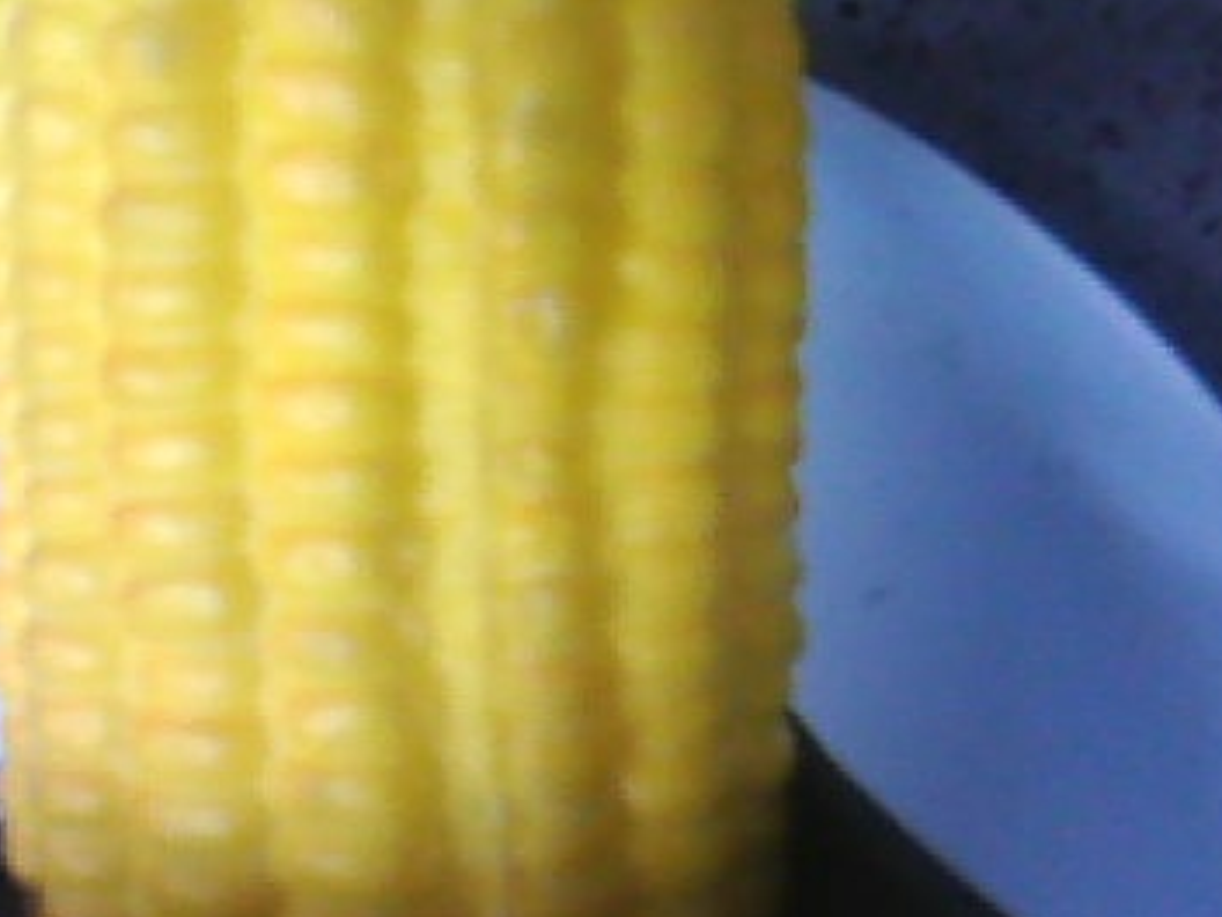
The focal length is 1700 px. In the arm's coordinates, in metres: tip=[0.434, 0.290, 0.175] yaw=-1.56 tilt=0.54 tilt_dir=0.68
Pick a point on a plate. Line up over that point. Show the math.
Plate: pixel (1091, 654)
Where the gripper would land: (418, 866)
Error right in the image ≈ 0.044 m
Error up in the image ≈ 0.011 m
Image right, in the arm's axes = (cos(yaw), sin(yaw)) = (cos(-1.56), sin(-1.56)) = (0.011, -1.000)
Image up, in the arm's axes = (-sin(yaw), cos(yaw)) = (1.000, 0.011)
Move = error right × image right + error up × image up = 0.044 × (0.011, -1.000) + 0.011 × (1.000, 0.011) = (0.011, -0.044) m
Goal = tip + move = (0.434, 0.290) + (0.011, -0.044) = (0.445, 0.246) m
Length of the move = √(0.011² + (-0.044)²) = 0.045 m
Lined up before moving (within 0.02 m)? 0.045 ≥ 0.02, so no
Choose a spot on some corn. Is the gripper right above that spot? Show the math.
Corn: pixel (390, 92)
Where the gripper would land: (418, 866)
Error right in the image ≈ 0.010 m
Error up in the image ≈ 0.047 m
Image right, in the arm's axes = (cos(yaw), sin(yaw)) = (cos(-1.56), sin(-1.56)) = (0.011, -1.000)
Image up, in the arm's axes = (-sin(yaw), cos(yaw)) = (1.000, 0.011)
Move = error right × image right + error up × image up = 0.010 × (0.011, -1.000) + 0.047 × (1.000, 0.011) = (0.047, -0.009) m
Goal = tip + move = (0.434, 0.290) + (0.047, -0.009) = (0.481, 0.281) m
Length of the move = √(0.047² + (-0.009)²) = 0.048 m
Lined up (within 0.02 m)? 0.048 ≥ 0.02, so no
